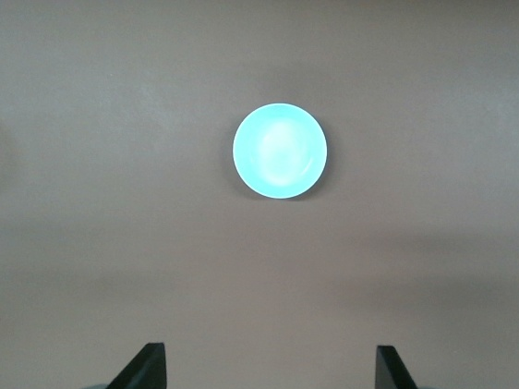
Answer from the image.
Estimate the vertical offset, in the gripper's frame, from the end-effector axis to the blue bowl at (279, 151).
Up: 11.8 centimeters.

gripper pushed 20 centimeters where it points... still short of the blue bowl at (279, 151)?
Yes.

